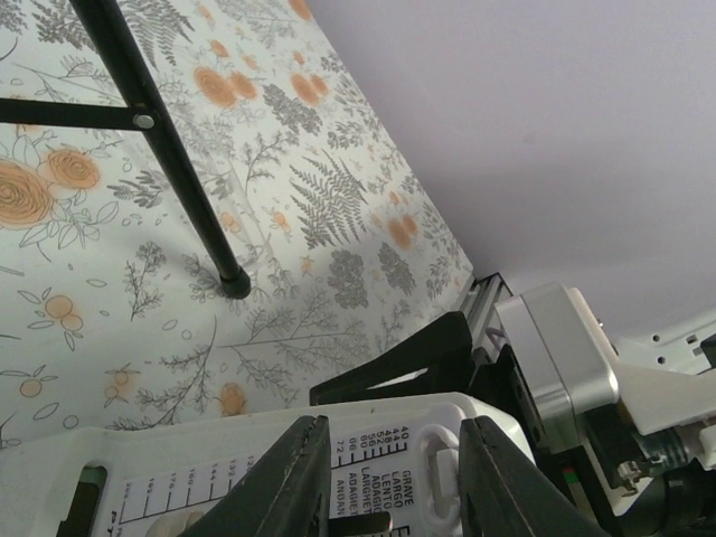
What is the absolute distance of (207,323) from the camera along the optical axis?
30.9cm

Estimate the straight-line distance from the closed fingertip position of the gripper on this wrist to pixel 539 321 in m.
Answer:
0.074

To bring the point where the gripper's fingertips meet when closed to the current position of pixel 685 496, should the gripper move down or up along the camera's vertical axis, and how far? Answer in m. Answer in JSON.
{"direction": "down", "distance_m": 0.055}

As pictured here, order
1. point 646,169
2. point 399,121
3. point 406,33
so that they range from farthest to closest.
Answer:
point 399,121, point 406,33, point 646,169

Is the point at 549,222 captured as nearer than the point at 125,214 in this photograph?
No

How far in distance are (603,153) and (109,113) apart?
621 millimetres

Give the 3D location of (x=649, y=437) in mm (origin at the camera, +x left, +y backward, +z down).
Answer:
(-79, -126, 46)

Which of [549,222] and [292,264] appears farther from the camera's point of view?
[549,222]

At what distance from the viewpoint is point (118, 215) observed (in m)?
0.298

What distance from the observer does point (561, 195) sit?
671mm

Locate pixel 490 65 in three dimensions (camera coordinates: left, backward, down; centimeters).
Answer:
(-18.1, -64.6, -27.6)

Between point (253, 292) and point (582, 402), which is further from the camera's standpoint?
point (253, 292)

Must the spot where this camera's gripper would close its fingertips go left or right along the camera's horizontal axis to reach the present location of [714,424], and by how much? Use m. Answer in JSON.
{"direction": "right", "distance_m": 0.085}

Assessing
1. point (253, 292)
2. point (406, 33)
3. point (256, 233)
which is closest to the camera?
point (253, 292)

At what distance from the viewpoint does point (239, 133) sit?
422mm

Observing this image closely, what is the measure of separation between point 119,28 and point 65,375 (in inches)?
6.30

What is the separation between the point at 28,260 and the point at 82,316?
0.037 meters

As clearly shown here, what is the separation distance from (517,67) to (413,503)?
64.9 centimetres

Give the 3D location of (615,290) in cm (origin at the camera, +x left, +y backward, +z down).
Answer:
(-38.1, -69.1, 3.2)

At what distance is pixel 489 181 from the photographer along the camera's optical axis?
27.66 inches

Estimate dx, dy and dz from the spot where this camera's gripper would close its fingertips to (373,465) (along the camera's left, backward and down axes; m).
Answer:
(0.004, -0.023, 0.014)

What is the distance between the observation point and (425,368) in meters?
0.233

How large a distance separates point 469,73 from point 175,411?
0.582 meters

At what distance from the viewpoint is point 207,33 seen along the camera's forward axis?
1.494ft

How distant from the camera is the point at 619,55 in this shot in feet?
1.913

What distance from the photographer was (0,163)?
0.258m

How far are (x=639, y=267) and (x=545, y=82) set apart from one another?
0.961ft
